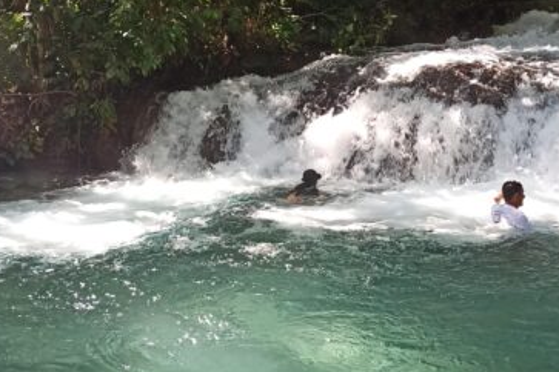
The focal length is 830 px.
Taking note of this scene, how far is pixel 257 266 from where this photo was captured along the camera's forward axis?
700 centimetres

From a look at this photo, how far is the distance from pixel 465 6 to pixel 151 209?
30.0 ft

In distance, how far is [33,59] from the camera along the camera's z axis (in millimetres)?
11898

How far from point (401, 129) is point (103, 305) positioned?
216 inches

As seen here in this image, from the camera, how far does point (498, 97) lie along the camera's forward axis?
1013cm

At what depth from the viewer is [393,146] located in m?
10.5

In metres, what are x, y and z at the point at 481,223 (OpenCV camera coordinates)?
(1.97, 0.37, 7.97)

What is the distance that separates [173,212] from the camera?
9213 mm

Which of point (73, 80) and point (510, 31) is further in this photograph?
point (510, 31)

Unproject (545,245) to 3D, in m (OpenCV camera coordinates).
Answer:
(2.34, 0.52, 7.14)

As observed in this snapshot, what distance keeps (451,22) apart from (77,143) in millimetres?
7705

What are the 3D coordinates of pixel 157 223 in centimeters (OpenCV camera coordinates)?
(-126, 39, 869)

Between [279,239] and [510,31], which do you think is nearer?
[279,239]

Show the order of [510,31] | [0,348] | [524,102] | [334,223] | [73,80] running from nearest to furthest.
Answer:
[0,348] → [334,223] → [524,102] → [73,80] → [510,31]

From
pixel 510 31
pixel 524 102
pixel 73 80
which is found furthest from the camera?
pixel 510 31

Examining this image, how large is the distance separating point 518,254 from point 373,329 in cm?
200

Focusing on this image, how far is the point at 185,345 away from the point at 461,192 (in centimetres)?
490

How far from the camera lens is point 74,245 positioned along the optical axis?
7.81 metres

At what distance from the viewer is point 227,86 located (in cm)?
1263

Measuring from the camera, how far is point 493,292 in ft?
20.1

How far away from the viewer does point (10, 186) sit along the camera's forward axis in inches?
438

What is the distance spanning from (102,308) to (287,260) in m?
1.70

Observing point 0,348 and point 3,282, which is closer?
point 0,348
